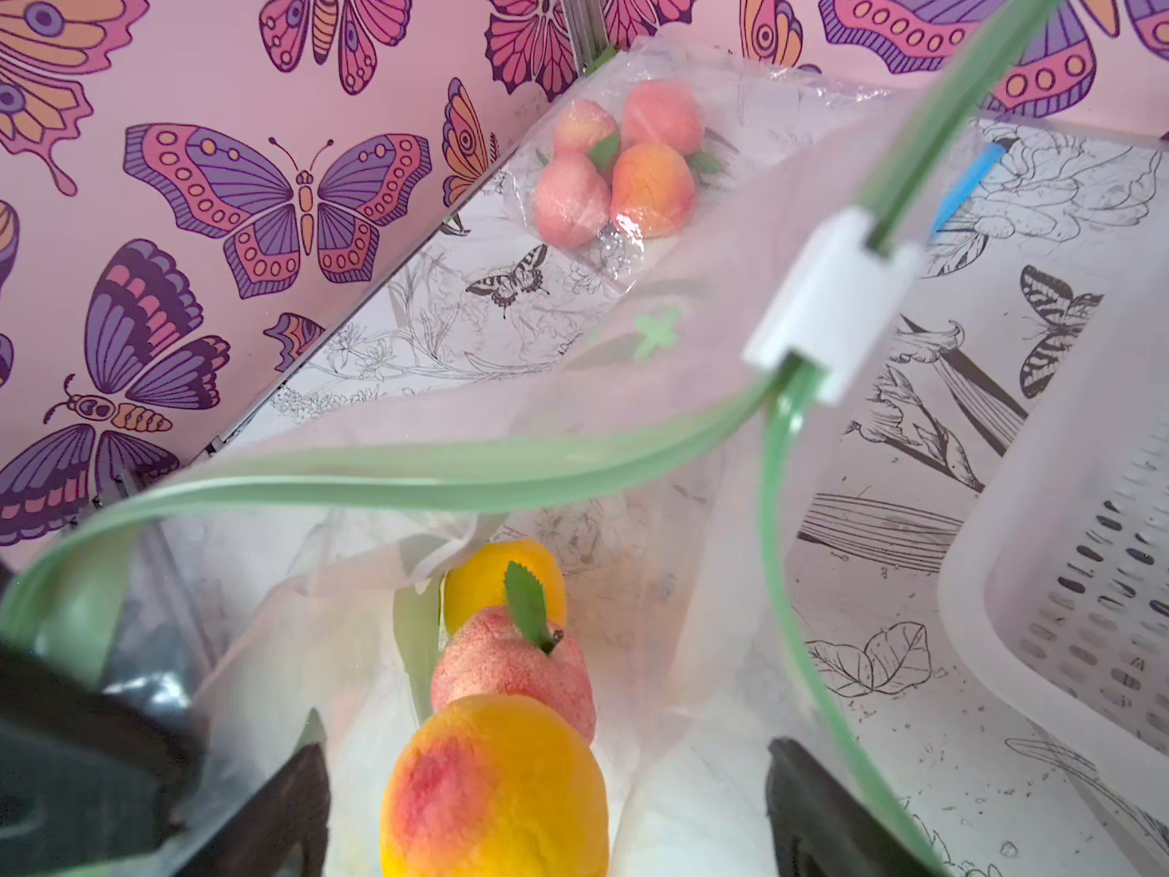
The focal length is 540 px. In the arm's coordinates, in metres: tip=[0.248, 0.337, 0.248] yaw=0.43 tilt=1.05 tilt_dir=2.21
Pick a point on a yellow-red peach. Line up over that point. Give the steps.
Yellow-red peach: at (498, 831)
Going straight down, the gripper lands at: (696, 812)
Gap right in the image ≈ -0.032 m
Gap up in the image ≈ -0.007 m
Image right, in the arm's axes = (cos(yaw), sin(yaw)) = (cos(0.43), sin(0.43)) = (0.909, 0.417)
Image up, in the arm's axes = (-sin(yaw), cos(yaw)) = (-0.417, 0.909)
Move = gap right × image right + gap up × image up = -0.032 × (0.909, 0.417) + (-0.007) × (-0.417, 0.909) = (-0.026, -0.020) m
Target = tip + move = (0.248, 0.337) + (-0.026, -0.020) = (0.222, 0.317) m
Distance to move = √((-0.026)² + (-0.020)²) = 0.033 m
Lined up before moving (within 0.02 m)? 0.033 ≥ 0.02, so no
